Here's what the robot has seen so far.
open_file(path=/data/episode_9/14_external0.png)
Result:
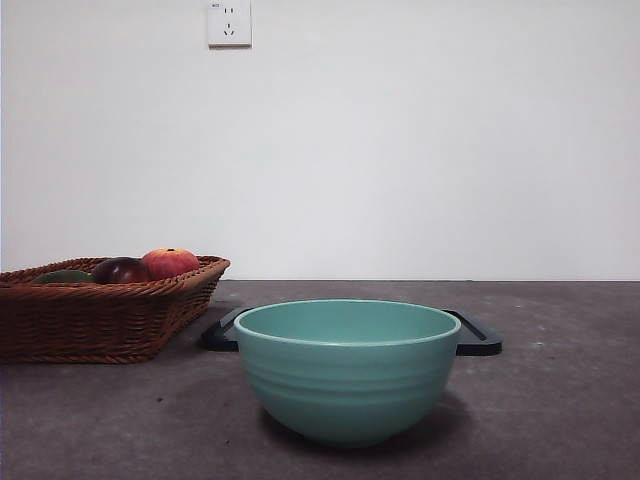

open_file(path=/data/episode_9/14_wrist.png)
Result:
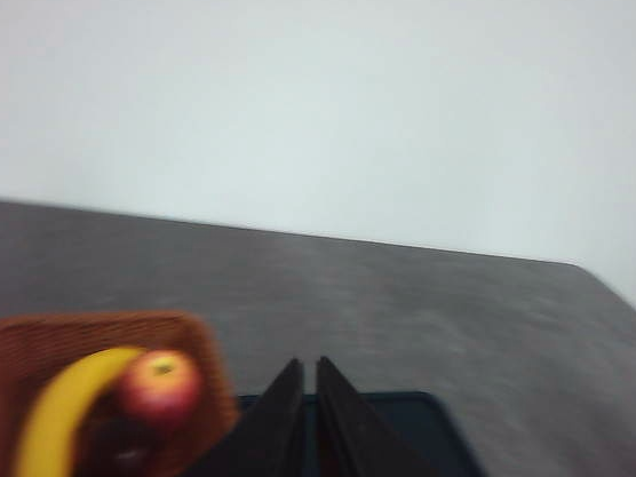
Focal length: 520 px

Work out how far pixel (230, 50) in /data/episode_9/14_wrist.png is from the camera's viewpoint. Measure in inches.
about 27.2 inches

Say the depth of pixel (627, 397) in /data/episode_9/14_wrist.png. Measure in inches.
about 31.0 inches

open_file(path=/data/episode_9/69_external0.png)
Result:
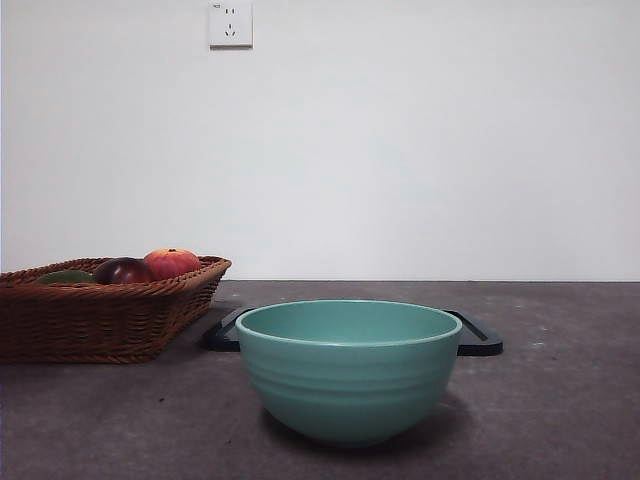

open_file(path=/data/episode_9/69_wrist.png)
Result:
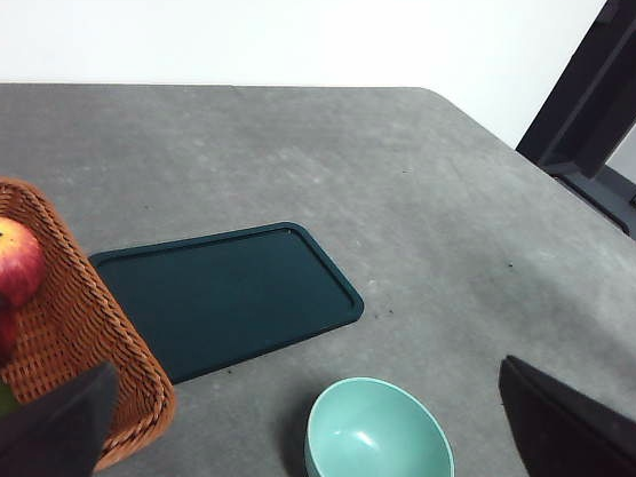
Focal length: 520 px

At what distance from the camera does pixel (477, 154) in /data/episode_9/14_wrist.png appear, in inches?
about 36.2 inches

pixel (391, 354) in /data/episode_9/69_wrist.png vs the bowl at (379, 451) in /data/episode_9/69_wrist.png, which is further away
pixel (391, 354) in /data/episode_9/69_wrist.png

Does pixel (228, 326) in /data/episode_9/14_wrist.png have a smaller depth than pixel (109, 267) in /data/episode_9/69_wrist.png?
nope

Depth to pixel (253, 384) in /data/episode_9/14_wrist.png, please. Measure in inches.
about 22.1 inches

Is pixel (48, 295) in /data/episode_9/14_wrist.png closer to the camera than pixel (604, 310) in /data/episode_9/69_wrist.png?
yep

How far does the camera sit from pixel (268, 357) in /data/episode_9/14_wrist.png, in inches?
about 24.0 inches

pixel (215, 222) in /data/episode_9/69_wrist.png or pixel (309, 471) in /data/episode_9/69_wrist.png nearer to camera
pixel (309, 471) in /data/episode_9/69_wrist.png

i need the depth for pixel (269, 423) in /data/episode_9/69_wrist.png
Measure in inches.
about 17.6 inches

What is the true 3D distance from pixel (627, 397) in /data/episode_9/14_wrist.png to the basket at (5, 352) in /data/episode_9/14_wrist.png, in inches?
about 32.3 inches

